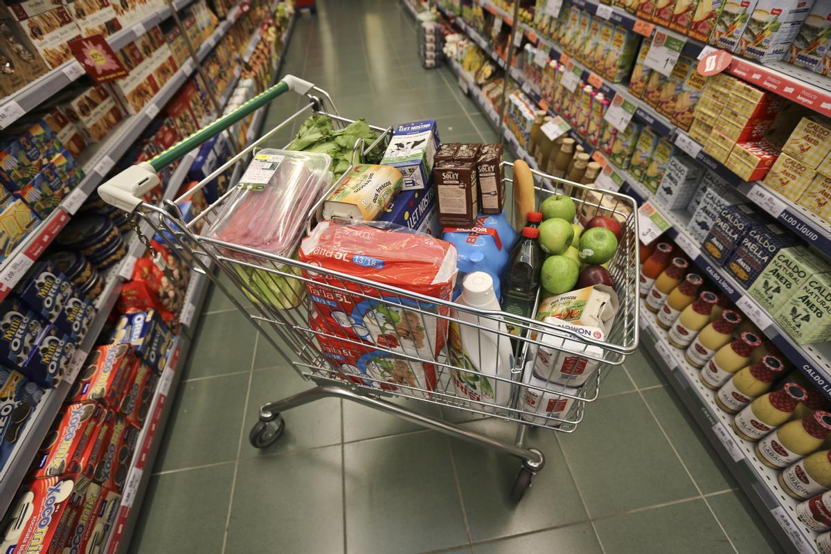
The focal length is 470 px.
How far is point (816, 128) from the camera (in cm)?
102.7
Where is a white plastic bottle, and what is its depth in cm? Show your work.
Position in the image: (482, 345)
Opposite edges: (474, 271), (485, 408)
Size in the image = sqrt((485 - 474)^2 + (408 - 271)^2) = 137 px
Real size ≈ 25.0 cm
Depth = focal length * real size / size in the image = 470 * 25.0 / 137 = 85.8 cm
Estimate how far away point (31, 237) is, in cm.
119.0
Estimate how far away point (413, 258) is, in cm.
80.3
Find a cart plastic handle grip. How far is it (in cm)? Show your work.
Position in the image: (146, 171)
Opposite edges: (104, 201), (299, 78)
Size in the image = sqrt((299 - 104)^2 + (201 - 78)^2) = 231 px
Real size ≈ 40.8 cm
Depth = focal length * real size / size in the image = 470 * 40.8 / 231 = 83.0 cm
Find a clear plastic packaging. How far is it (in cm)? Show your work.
Position in the image: (273, 201)
Opposite edges: (227, 241), (327, 154)
Size in the image = sqrt((327 - 227)^2 + (241 - 154)^2) = 133 px
Real size ≈ 25.6 cm
Depth = focal length * real size / size in the image = 470 * 25.6 / 133 = 90.5 cm
